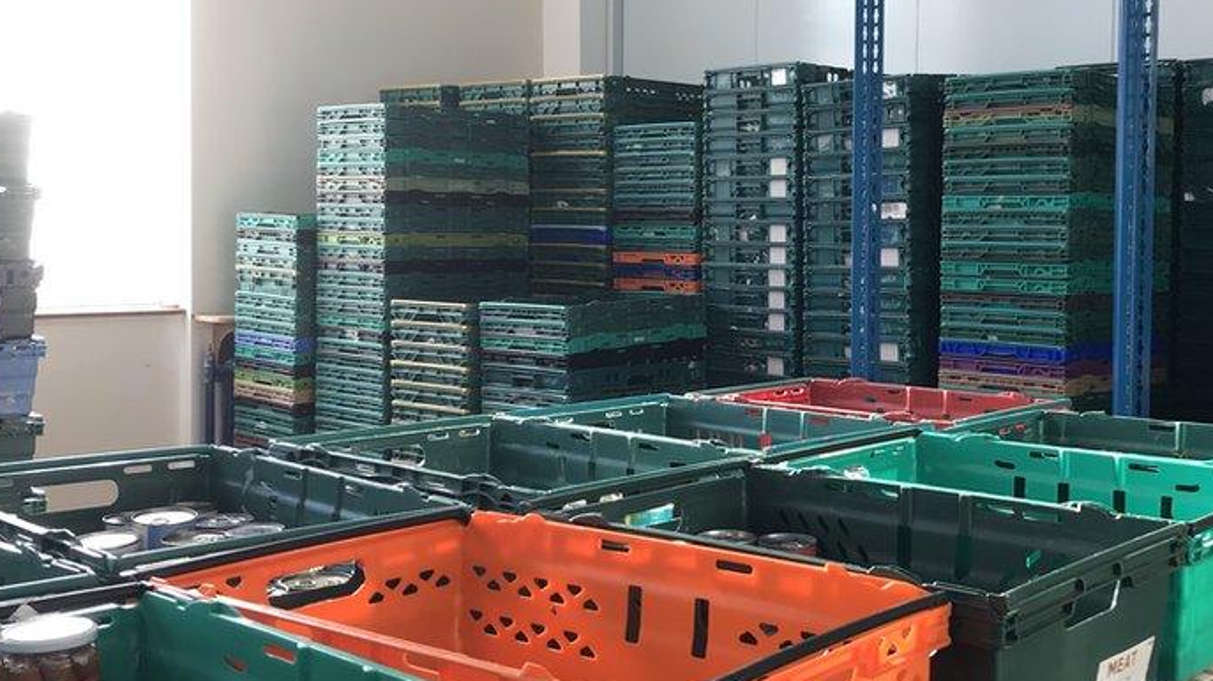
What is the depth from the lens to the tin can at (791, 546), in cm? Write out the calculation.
Edges: (758, 538), (817, 547)
True size across the view ≈ 10.2 cm
Size in pixels = sqrt((817 - 758)^2 + (547 - 538)^2) = 60 px
Focal length ≈ 1580 px
Distance from the camera = focal length * true size / size in pixels = 1580 * 10.2 / 60 = 268.6 cm
